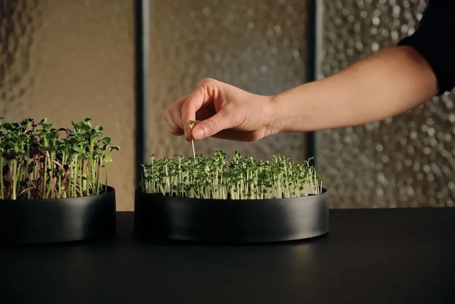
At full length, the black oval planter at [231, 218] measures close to 28 centimeters.
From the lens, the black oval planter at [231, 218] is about 112 centimeters away.
